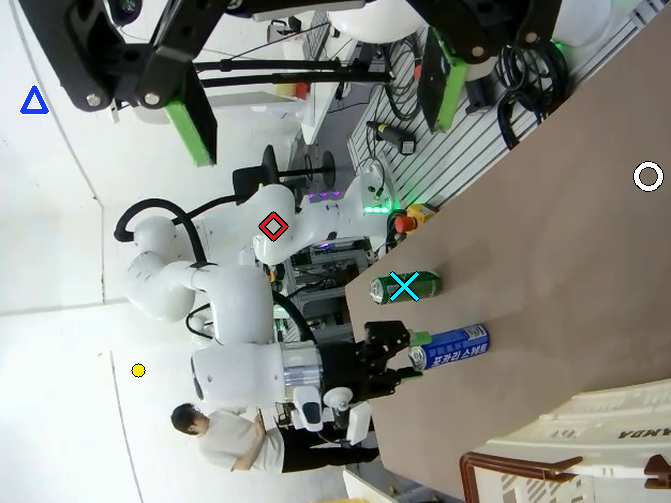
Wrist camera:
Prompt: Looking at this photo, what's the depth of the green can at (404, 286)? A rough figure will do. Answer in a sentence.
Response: The range from the camera to the green can at (404, 286) is 690mm.

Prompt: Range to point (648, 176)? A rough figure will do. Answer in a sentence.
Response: The depth of point (648, 176) is 311mm.

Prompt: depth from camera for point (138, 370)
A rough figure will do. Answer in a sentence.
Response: The distance from the camera to point (138, 370) comes out to 3954mm.

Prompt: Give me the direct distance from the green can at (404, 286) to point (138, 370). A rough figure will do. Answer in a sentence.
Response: Between the green can at (404, 286) and point (138, 370), the distance is 4264mm.

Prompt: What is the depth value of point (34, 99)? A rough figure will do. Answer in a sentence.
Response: The range from the camera to point (34, 99) is 2408mm.

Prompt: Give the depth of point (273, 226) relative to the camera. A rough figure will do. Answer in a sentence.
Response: From the viewpoint of this photo, point (273, 226) is 968mm away.

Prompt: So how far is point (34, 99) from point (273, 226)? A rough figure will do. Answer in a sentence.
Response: Point (34, 99) and point (273, 226) are 3052mm apart.

